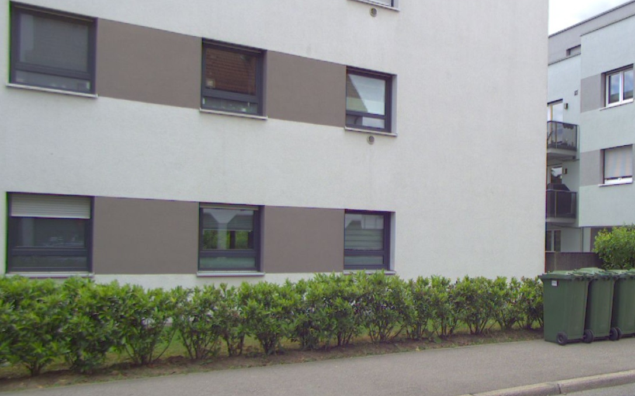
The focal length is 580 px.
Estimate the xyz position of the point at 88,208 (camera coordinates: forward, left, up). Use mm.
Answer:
(10827, 3967, -207)

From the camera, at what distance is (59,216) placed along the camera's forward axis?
35.5ft

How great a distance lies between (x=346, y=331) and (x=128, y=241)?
4.79 metres

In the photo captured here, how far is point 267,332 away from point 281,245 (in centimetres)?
478

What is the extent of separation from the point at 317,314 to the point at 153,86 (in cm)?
594

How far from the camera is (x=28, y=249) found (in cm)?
1065

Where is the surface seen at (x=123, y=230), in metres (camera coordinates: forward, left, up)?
(10.93, 3.42, -0.59)

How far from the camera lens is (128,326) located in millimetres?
6623

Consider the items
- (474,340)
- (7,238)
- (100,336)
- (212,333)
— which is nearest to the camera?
(100,336)

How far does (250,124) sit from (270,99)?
2.17ft

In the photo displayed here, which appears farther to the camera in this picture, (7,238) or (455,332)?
(7,238)

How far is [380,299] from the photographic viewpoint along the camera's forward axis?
8.18 metres

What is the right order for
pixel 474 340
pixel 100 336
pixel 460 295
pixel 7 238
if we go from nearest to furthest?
pixel 100 336, pixel 474 340, pixel 460 295, pixel 7 238

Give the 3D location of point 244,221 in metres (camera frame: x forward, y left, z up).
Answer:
(12.13, 1.46, -0.49)

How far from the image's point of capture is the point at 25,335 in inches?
248

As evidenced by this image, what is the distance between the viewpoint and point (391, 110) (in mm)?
13231

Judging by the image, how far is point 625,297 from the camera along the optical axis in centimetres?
851

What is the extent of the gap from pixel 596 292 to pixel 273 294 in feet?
16.3

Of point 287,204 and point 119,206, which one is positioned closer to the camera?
point 119,206

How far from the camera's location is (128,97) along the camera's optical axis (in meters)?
11.1

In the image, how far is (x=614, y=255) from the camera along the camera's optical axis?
14.9 metres

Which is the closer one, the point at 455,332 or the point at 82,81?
the point at 455,332

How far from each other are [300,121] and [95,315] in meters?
6.74
